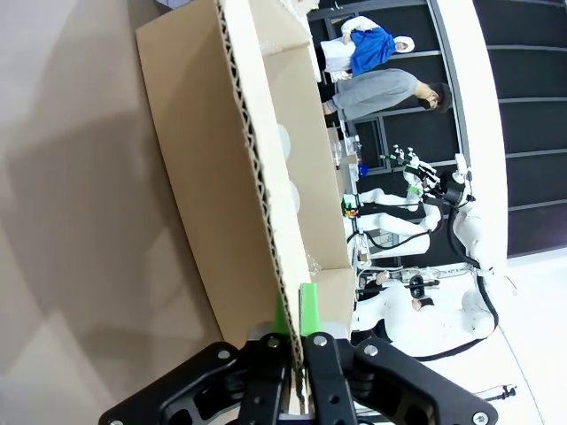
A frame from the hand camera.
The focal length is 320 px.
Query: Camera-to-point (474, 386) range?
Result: 2.66 meters from the camera.
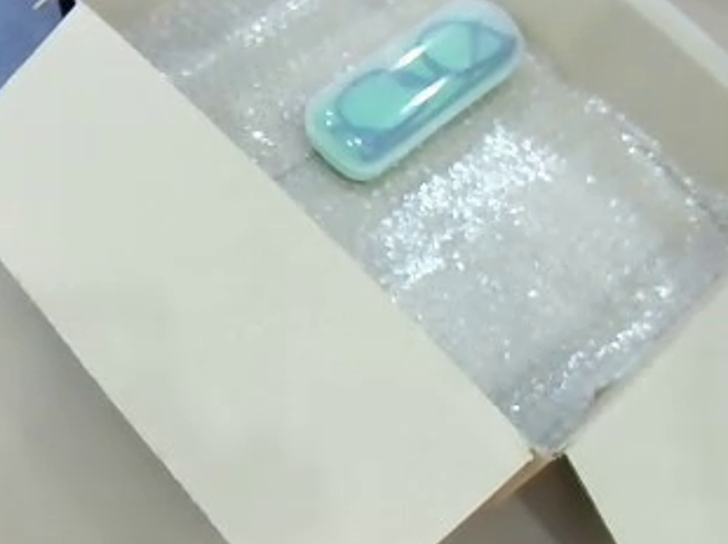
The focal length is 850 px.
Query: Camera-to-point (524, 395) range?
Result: 0.46 meters from the camera.
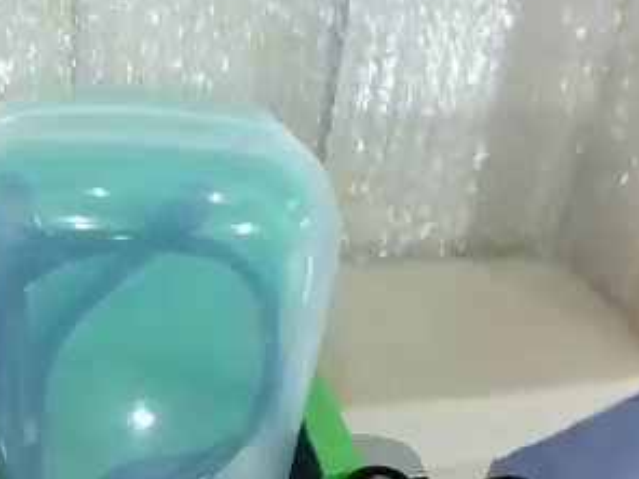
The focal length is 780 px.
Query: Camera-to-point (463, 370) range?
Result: 0.27 meters from the camera.
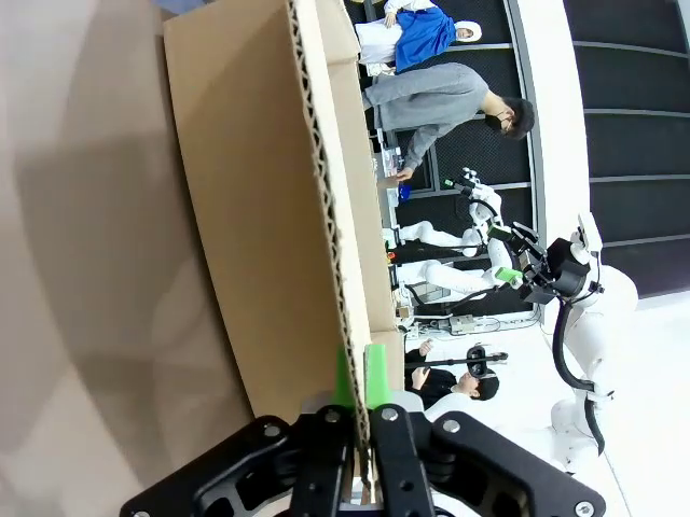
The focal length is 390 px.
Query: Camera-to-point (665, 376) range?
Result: 3.12 meters from the camera.
